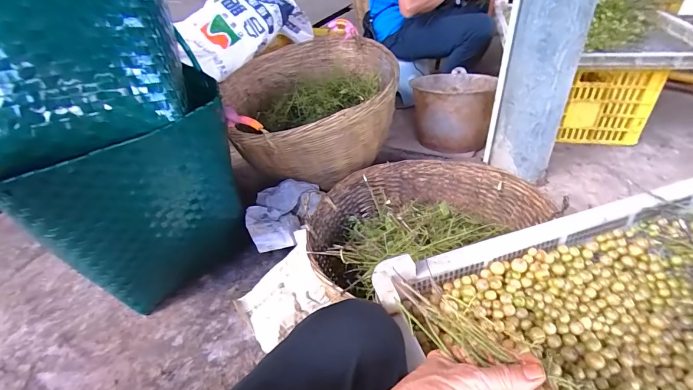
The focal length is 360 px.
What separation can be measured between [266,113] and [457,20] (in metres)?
0.76

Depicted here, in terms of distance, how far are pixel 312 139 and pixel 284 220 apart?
0.792 feet

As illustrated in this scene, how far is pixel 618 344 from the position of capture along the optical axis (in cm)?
38.9

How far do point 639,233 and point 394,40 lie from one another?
111.0cm

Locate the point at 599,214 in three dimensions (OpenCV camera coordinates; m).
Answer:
(0.370, 0.029, 0.527)

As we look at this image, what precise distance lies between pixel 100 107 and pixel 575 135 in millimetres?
1477

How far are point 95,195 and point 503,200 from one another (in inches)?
34.47

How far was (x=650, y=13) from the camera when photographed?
130.4cm

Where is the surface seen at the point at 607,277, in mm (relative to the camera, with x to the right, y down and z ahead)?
(336, 106, 463)

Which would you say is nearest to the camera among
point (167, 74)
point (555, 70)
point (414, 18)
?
point (167, 74)

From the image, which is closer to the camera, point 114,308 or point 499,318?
point 499,318

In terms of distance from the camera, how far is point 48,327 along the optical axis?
0.86 metres

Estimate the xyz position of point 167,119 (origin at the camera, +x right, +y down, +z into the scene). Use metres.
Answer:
(-0.317, -0.135, 0.639)

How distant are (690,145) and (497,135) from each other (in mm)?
764

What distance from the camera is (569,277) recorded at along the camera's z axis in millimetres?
465

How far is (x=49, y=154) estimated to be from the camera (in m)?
0.55

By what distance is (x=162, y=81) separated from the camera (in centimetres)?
62.5

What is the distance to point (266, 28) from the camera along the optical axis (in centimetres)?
120.1

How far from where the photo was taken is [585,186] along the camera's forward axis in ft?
3.76

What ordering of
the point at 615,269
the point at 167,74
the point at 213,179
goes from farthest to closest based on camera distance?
the point at 213,179
the point at 167,74
the point at 615,269

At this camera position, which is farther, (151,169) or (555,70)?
(555,70)

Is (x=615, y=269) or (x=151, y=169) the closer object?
(x=615, y=269)

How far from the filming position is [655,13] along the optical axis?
1.29 metres
